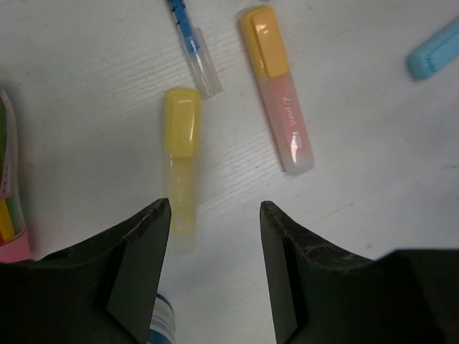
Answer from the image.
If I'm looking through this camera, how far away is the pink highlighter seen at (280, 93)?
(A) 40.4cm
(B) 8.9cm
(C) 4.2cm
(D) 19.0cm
D
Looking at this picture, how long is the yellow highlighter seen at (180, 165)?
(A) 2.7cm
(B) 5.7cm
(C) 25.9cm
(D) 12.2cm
D
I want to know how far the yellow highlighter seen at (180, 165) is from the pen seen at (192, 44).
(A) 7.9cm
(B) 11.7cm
A
